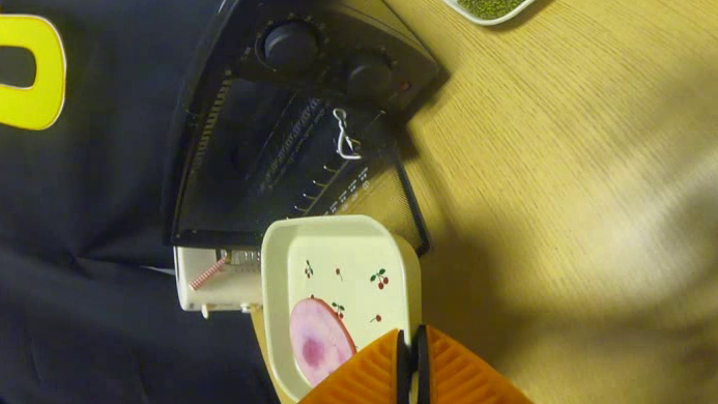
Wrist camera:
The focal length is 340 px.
From pixel (x=281, y=4) to the white dish at pixel (x=339, y=287) it is 200 mm.
The white dish at pixel (x=339, y=287) is at a depth of 199 mm.
Pixel (x=377, y=361) lies at a distance from pixel (x=395, y=107) of about 231 mm.
